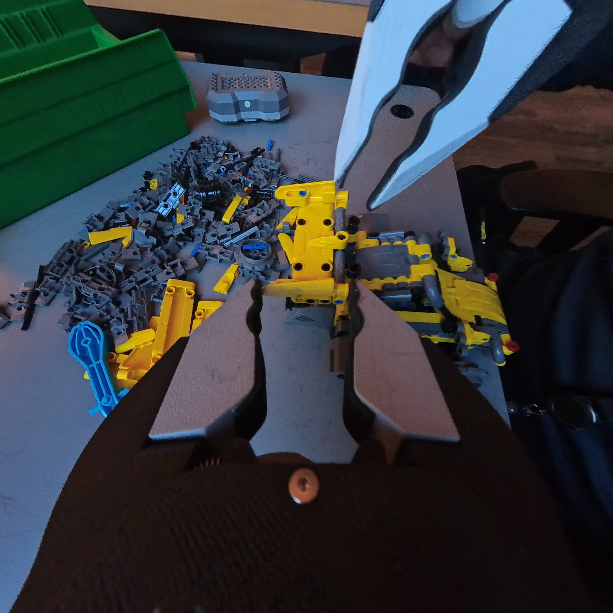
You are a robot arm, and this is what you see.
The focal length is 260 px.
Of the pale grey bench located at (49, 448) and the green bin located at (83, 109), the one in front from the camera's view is the pale grey bench.
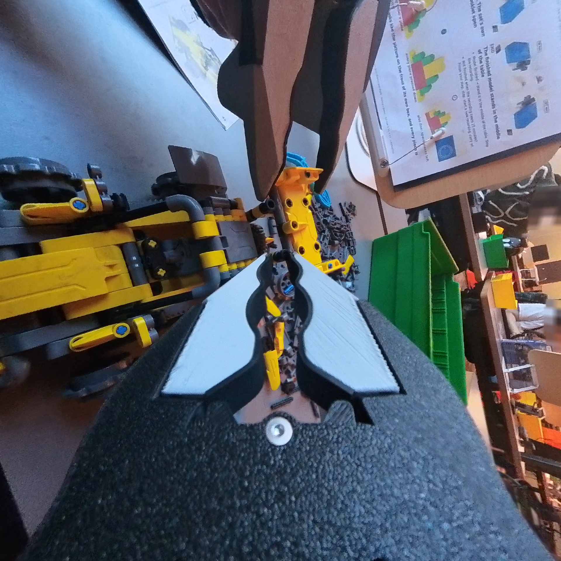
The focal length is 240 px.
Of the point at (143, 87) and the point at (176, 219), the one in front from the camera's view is the point at (176, 219).
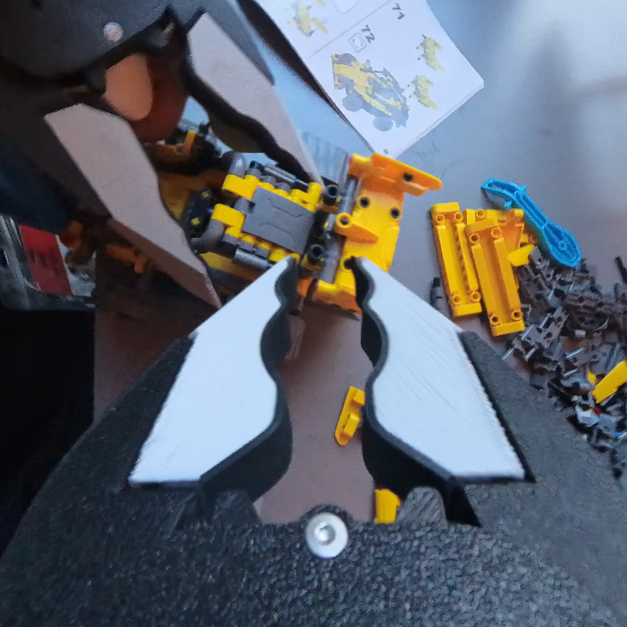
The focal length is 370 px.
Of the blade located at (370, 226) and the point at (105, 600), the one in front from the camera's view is the point at (105, 600).
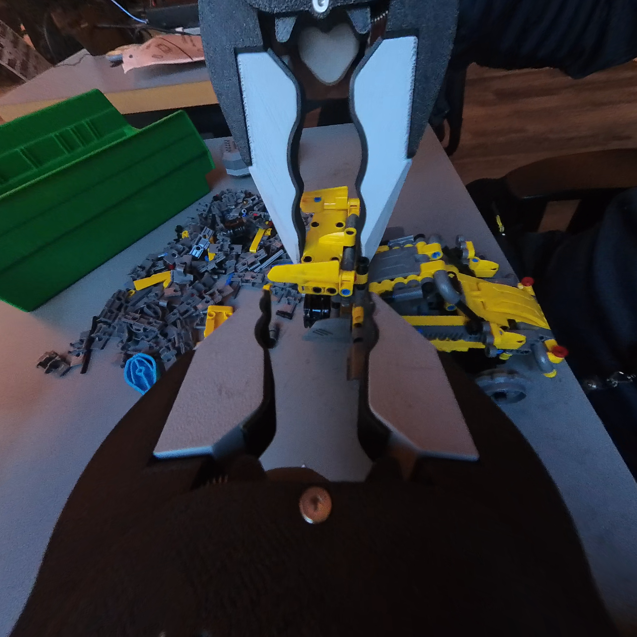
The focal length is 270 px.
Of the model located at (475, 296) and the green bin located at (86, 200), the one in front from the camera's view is the model.
